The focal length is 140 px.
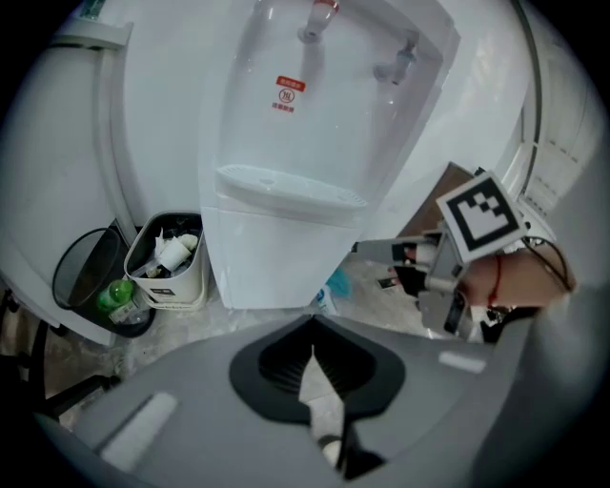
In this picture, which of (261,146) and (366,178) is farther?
(366,178)

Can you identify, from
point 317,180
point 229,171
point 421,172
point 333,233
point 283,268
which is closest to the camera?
point 229,171

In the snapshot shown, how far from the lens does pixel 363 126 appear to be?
163 mm

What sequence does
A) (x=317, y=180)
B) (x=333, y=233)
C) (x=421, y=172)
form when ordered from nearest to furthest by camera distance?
(x=317, y=180), (x=333, y=233), (x=421, y=172)

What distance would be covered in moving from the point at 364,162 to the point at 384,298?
26.85 inches

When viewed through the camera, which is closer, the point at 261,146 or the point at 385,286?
the point at 261,146

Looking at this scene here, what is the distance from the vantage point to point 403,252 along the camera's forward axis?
0.147m

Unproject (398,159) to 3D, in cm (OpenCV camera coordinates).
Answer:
(14.1, -13.1, 18.0)

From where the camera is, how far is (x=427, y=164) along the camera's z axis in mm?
488

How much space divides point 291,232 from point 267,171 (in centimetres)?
10.5

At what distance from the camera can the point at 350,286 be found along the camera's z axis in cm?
62.5

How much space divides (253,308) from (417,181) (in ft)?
2.872

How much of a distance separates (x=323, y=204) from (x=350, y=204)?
0.049 metres

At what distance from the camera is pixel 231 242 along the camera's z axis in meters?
0.230

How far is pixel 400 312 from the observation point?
62.3 centimetres

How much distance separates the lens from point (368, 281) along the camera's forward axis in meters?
0.707

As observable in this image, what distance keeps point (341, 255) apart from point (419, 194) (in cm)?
65.3

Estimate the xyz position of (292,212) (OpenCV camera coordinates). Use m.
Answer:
(-0.021, -0.047, 0.202)

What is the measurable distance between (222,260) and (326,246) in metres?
0.208

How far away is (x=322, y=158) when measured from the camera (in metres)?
0.190

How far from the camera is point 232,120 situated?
12.3 cm

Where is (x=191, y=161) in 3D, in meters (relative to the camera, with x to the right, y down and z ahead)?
(-0.329, -0.237, 0.310)

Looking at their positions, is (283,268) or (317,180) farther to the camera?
(283,268)
